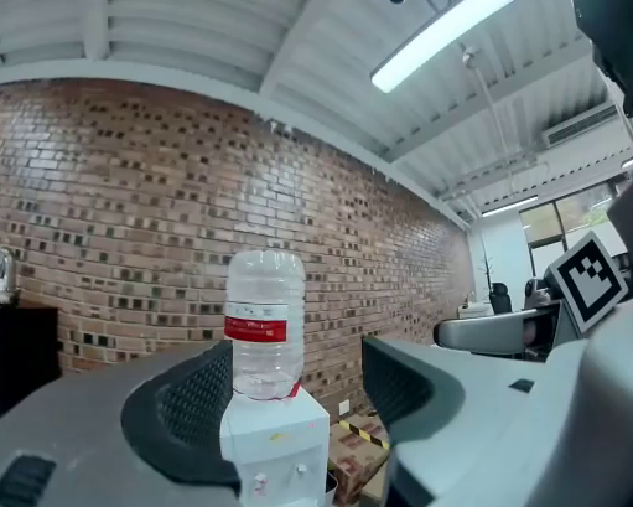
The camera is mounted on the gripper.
> Estimate how far from the lens the spot at (331, 277) is. In m, please.
1.24 metres
> Compare the depth of the spot at (421, 283) and the spot at (255, 315). Which is farther?
The spot at (421, 283)
> From this vantage point, how far off is the spot at (454, 237) (m)?
3.26 metres
> Which sits closer to the camera, the spot at (232, 172) or the spot at (283, 89), in this frame?
The spot at (232, 172)
> Guess how far the spot at (211, 248) is from the lens. In m, please.
0.83 metres
> Find the real distance, not the image one, between the spot at (421, 283) and the spot at (331, 277). In m, please.
1.37 metres
